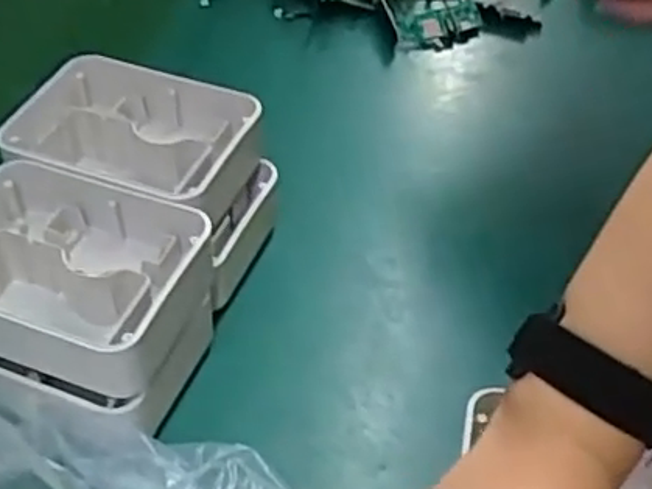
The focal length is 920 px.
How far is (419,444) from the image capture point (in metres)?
0.483

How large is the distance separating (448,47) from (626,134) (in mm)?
149

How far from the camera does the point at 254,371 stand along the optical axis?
0.498 m

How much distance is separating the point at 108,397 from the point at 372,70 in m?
0.362

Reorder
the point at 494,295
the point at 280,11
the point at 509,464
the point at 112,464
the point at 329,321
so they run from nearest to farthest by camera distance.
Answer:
the point at 509,464
the point at 112,464
the point at 329,321
the point at 494,295
the point at 280,11

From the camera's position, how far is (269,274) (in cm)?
54.5

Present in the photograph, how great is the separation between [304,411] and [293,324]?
2.35 inches

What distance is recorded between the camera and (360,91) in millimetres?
694

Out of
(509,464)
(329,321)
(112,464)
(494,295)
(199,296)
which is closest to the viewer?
(509,464)

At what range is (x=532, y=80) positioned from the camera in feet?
2.333

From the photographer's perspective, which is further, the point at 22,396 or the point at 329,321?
the point at 329,321

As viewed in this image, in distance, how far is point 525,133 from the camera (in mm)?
707

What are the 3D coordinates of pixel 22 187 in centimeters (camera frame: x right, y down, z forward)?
(-16.6, -3.1, 49.6)

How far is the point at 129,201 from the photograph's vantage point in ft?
1.560

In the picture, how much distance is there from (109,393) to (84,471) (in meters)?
0.039

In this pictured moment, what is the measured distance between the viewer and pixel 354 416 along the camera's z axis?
1.610ft

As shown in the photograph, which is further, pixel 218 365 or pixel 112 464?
pixel 218 365

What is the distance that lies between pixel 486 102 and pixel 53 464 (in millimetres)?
431

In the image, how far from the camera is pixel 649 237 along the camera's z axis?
0.347 metres

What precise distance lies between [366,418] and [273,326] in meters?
0.077

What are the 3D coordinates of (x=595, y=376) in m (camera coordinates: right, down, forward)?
(0.098, 0.048, 0.342)

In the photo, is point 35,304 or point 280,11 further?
point 280,11

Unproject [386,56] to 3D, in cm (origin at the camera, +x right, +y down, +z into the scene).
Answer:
(4.6, -14.3, 70.4)
